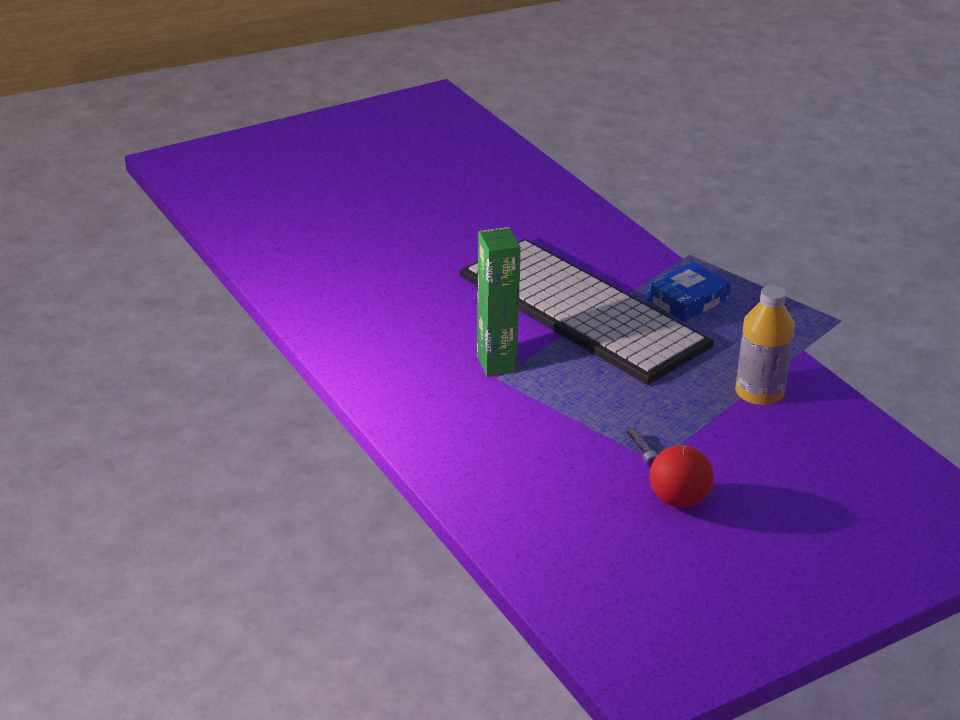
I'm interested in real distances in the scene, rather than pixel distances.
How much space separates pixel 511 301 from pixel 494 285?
0.035 metres

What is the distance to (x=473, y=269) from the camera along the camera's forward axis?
2.269 m

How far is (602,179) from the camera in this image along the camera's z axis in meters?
4.224

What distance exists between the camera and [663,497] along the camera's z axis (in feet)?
6.071

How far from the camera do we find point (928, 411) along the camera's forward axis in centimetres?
340.0

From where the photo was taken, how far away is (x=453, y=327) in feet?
7.147

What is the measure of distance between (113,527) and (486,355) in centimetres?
126.5

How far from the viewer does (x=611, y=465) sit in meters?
1.937

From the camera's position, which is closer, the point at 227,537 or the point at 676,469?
the point at 676,469

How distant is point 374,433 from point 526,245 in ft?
1.542

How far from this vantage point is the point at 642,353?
2102mm

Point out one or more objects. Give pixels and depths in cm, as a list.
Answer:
- bolt [642,447]: 194.5 cm
- keyboard [600,316]: 217.3 cm

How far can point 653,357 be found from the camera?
6.873 ft

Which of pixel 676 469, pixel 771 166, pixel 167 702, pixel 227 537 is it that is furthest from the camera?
pixel 771 166

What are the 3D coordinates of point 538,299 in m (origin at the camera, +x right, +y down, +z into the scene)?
(0.080, -0.083, 2.206)

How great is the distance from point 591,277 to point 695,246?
68.55 inches

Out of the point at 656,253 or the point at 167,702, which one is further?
the point at 167,702

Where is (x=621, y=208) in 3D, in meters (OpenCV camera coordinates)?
(0.360, -0.386, 4.099)
